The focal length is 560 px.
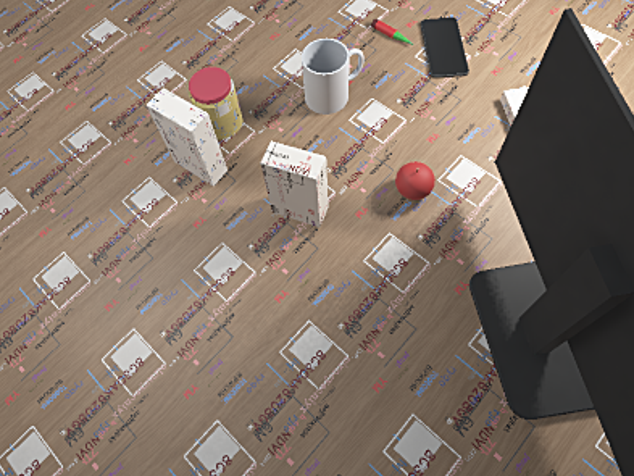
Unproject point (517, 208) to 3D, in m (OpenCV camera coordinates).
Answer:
(0.297, -0.046, 0.865)

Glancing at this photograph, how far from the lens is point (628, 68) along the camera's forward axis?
3.510 feet

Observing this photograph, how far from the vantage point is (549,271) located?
804 mm

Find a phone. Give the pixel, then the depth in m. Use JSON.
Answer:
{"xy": [444, 47], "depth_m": 1.099}

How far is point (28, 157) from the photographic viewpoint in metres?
1.041

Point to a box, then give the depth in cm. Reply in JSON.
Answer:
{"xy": [296, 183], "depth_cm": 84.2}

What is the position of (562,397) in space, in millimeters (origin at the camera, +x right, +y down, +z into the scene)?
(338, 219, 832)

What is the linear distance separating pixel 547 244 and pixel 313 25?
661mm

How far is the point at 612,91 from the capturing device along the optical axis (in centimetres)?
57.2

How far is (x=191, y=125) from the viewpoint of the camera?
0.844 m

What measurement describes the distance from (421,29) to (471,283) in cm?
53.8

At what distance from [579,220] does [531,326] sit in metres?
0.207

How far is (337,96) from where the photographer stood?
101.3cm

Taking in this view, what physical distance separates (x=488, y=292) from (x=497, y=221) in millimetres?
130

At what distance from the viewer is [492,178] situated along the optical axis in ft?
3.237

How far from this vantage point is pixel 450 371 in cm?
86.0

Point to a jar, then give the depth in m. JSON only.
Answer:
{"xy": [216, 100], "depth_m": 0.936}
